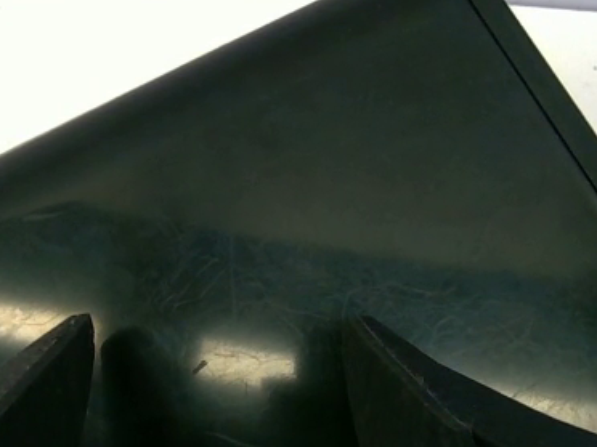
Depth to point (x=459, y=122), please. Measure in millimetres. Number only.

167

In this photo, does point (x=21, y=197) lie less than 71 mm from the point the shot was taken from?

no

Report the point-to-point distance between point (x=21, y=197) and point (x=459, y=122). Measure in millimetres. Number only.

119

